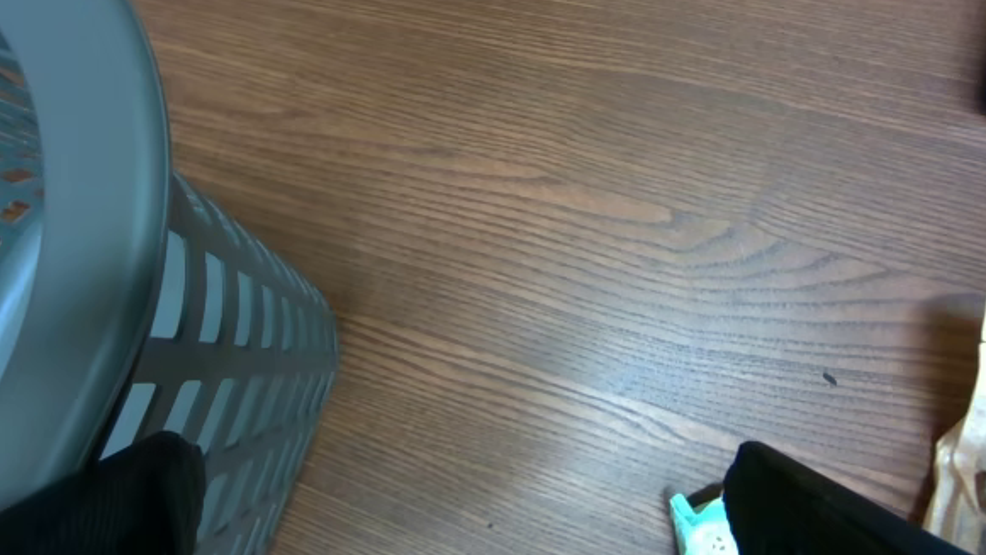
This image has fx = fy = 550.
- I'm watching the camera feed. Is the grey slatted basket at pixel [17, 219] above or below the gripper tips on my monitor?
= above
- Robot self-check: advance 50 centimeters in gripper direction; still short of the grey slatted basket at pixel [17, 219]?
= nope
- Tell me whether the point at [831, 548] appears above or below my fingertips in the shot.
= below
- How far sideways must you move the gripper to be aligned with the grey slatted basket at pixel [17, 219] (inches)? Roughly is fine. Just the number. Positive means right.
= -10
